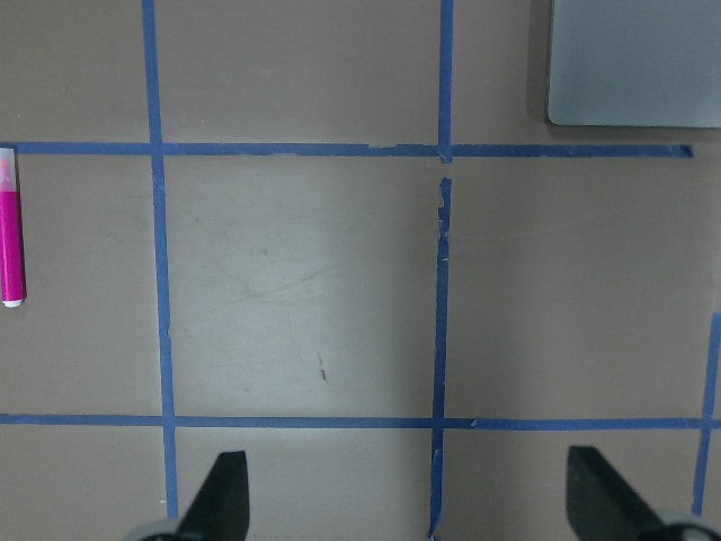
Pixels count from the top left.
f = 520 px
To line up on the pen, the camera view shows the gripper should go up.
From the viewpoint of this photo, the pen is 17 inches away.
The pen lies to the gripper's left.
